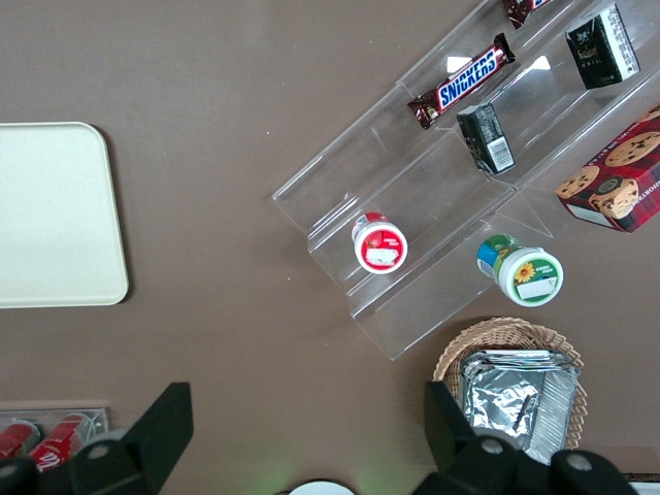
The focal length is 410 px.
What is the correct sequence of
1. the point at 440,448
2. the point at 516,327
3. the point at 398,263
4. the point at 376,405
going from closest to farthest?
the point at 440,448 → the point at 398,263 → the point at 516,327 → the point at 376,405

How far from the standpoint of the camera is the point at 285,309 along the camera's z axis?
61.8cm

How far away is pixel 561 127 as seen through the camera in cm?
54.7

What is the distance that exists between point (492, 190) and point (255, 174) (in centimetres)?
33.0

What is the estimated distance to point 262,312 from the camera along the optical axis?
2.031 feet

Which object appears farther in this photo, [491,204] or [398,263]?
[491,204]

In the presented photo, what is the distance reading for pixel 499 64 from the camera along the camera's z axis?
0.459m

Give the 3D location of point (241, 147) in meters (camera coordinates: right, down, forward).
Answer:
(-0.128, -0.131, 0.555)

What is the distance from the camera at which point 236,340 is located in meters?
0.631

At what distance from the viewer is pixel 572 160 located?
54.6 cm

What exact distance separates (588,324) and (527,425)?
182mm

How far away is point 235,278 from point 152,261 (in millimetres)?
122

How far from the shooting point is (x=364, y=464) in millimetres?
694

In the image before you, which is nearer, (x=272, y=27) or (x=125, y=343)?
(x=272, y=27)

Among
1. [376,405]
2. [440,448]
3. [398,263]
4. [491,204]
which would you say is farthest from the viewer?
[376,405]

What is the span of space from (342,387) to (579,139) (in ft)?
1.569

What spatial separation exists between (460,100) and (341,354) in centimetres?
40.0

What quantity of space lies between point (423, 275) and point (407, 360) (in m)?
0.162

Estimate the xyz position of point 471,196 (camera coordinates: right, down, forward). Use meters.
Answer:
(0.192, -0.068, 0.579)

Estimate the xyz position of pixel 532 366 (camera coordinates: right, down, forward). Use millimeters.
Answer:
(275, 172, 577)

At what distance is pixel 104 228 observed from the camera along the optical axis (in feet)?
1.902

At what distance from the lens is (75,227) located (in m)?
0.580

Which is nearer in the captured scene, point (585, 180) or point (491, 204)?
point (585, 180)
